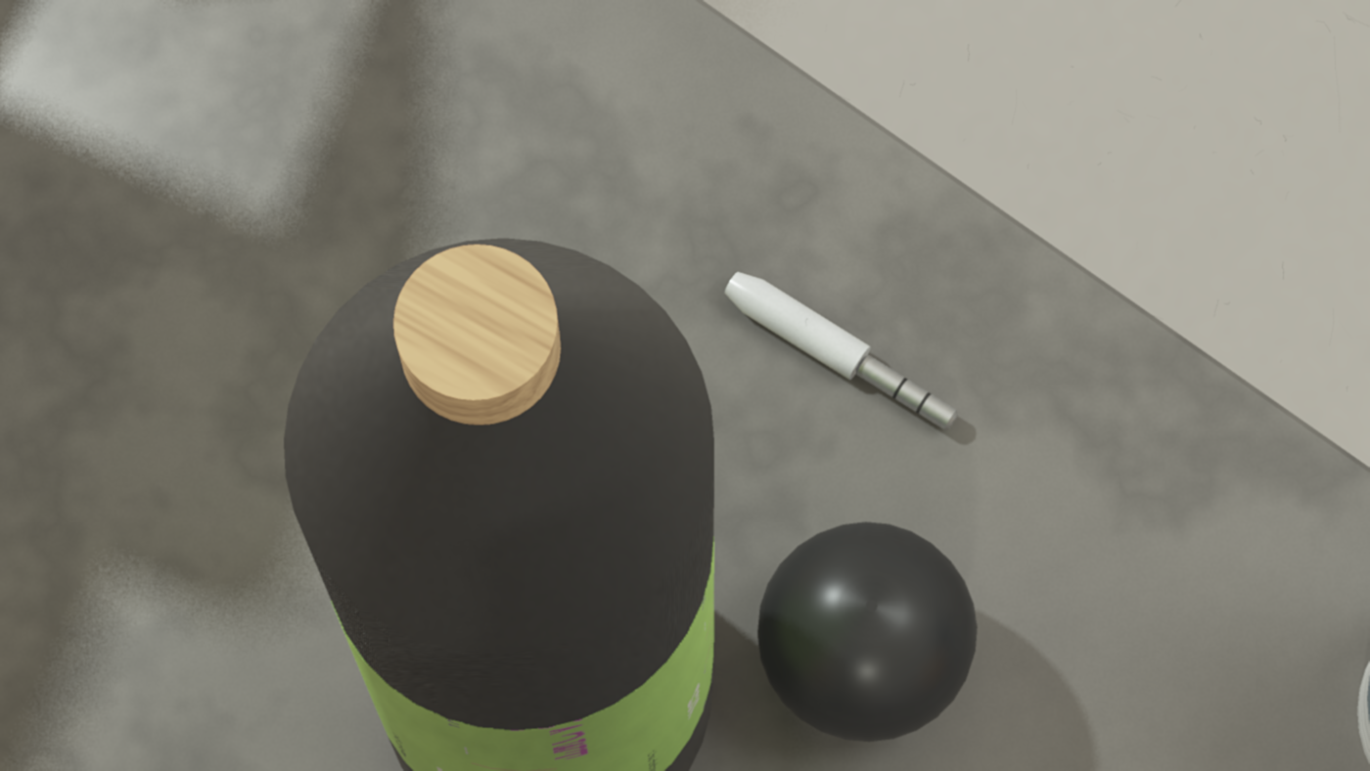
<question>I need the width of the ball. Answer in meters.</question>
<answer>~0.055 m</answer>
